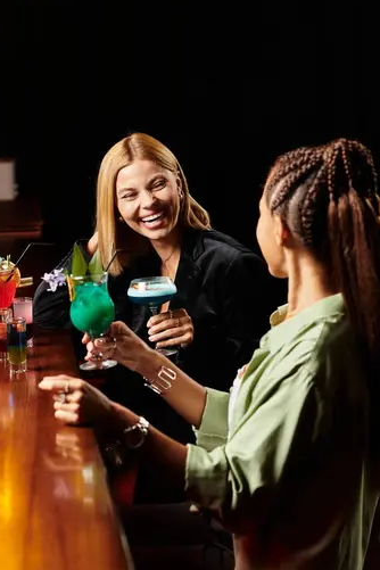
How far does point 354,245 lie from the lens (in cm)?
171

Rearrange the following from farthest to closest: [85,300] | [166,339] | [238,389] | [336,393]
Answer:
[166,339] → [85,300] → [238,389] → [336,393]

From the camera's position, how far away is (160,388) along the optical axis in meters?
2.36

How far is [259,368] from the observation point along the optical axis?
180 centimetres

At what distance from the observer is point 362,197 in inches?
68.5

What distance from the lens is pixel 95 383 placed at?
3288 mm

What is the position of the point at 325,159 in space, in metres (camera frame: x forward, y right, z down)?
(1.76, 0.24, -0.22)

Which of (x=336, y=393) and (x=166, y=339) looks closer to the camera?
(x=336, y=393)

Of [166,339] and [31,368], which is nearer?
[31,368]

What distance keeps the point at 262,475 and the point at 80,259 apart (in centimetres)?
110

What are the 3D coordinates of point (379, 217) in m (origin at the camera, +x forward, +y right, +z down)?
(1.74, 0.33, -0.12)

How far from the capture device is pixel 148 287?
9.98ft

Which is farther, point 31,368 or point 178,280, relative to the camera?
point 178,280

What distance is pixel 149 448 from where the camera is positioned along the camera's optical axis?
179 centimetres

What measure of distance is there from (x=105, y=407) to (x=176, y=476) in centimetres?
19

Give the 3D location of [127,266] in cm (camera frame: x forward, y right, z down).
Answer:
(344, -21, -6)

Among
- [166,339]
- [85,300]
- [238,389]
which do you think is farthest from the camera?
[166,339]

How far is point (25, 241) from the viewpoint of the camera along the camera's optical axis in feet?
15.8

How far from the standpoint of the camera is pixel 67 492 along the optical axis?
1.73 m

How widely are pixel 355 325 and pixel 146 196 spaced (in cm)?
169

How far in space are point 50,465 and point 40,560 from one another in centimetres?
44

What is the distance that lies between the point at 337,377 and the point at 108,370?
5.86 feet

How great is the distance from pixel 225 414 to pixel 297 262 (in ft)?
2.02
